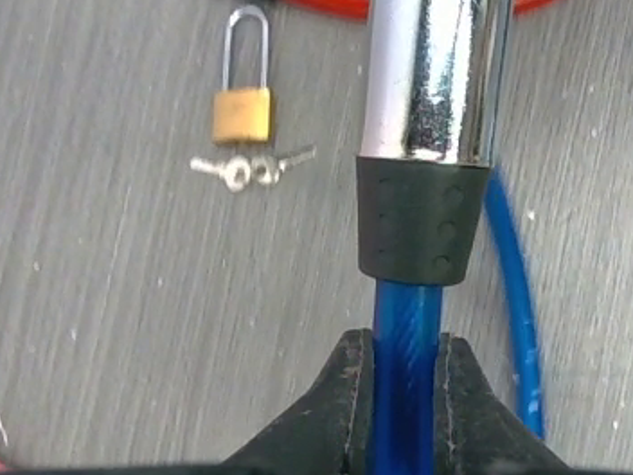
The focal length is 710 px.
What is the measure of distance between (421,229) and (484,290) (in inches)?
8.88

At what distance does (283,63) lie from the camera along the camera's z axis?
370mm

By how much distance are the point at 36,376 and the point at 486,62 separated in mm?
338

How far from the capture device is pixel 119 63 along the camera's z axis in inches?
15.50

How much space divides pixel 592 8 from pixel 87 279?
290mm

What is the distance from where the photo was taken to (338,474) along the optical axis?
77mm

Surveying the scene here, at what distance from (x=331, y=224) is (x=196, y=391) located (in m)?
0.107

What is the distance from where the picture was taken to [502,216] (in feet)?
1.068

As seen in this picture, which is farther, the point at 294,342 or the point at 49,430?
the point at 49,430

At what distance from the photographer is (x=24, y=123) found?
404 millimetres

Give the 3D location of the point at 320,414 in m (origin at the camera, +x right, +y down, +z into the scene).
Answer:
(0.001, 0.025, 0.097)

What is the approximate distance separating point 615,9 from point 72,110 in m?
0.285

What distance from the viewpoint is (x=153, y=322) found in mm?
370

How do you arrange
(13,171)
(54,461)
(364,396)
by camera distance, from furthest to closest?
(13,171) → (54,461) → (364,396)

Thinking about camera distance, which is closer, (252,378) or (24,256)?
(252,378)

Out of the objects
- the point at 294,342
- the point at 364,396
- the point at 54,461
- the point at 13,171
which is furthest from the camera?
the point at 13,171

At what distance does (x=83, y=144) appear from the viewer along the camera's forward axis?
15.47 inches

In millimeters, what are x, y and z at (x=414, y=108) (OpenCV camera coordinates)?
(15, -20, 110)

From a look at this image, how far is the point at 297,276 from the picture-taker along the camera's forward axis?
0.353 m

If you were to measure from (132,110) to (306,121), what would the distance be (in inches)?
3.75

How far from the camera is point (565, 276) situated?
0.320 meters

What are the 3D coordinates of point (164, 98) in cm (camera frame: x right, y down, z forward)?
(-7.8, -7.2, 38.4)

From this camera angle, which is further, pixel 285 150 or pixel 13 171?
pixel 13 171
